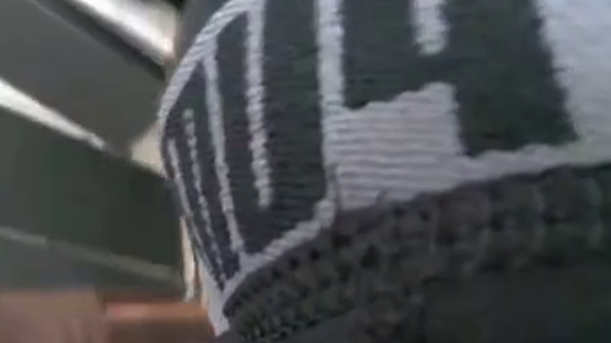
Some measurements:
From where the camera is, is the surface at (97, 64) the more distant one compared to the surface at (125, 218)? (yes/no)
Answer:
yes
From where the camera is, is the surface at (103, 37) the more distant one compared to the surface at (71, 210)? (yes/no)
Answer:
yes
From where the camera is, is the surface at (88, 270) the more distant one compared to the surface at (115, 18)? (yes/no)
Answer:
no
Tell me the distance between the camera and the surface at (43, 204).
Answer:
210 centimetres
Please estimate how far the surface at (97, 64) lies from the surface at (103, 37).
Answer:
13 centimetres
